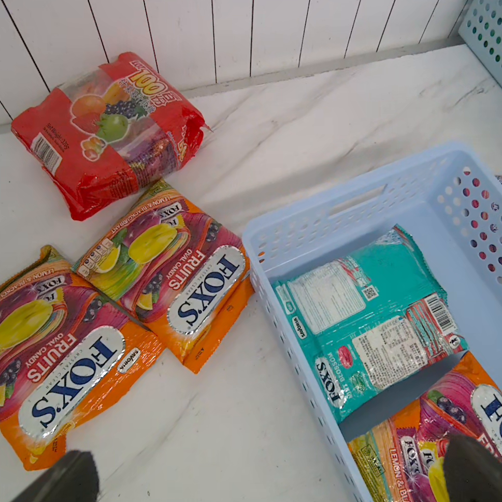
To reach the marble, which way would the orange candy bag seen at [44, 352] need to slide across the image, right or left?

Right

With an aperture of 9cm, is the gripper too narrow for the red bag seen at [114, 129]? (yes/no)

Yes

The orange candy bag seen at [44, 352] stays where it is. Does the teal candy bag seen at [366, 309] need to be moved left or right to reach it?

Left

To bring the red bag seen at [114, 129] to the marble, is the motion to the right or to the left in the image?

Right

